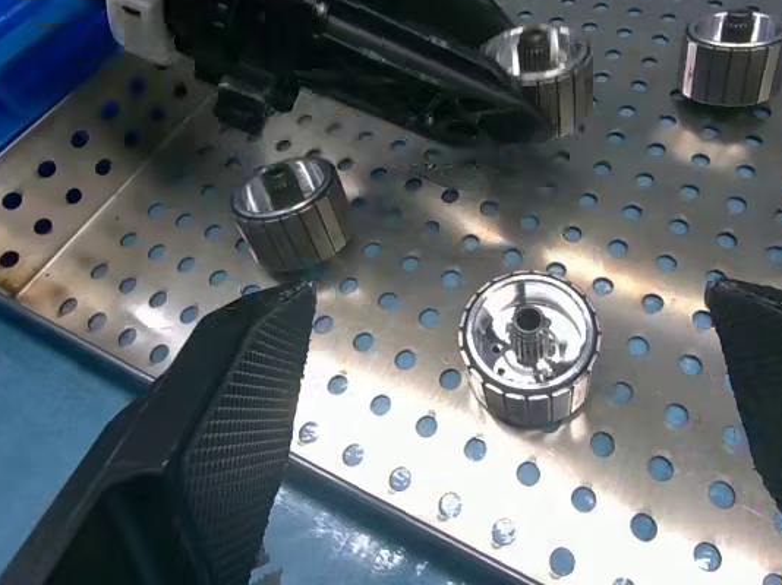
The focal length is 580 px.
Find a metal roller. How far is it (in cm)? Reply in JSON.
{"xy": [292, 208], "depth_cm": 18.1}
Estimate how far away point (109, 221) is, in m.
0.230
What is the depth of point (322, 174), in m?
0.197
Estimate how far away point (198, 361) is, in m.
0.072
